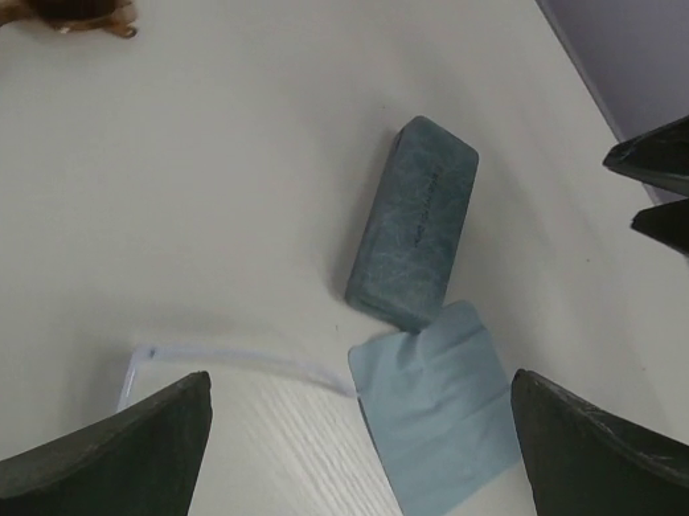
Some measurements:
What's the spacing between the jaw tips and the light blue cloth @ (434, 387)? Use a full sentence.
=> The distance from the fingertips to the light blue cloth @ (434, 387) is 25.2 centimetres.
